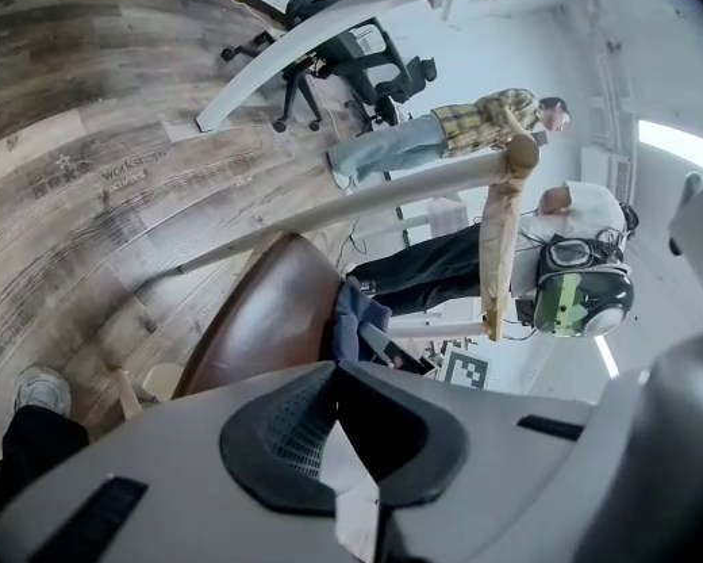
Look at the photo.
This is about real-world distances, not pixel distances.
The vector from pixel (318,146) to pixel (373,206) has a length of 1.228 m.
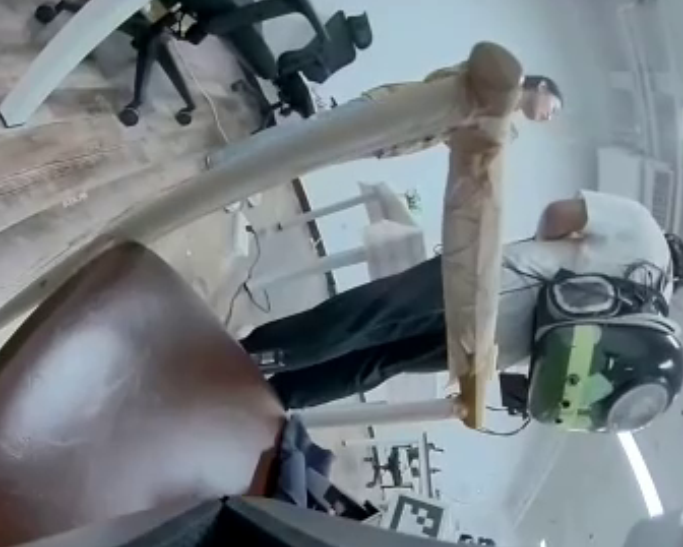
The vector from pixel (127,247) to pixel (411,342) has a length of 0.881 m.
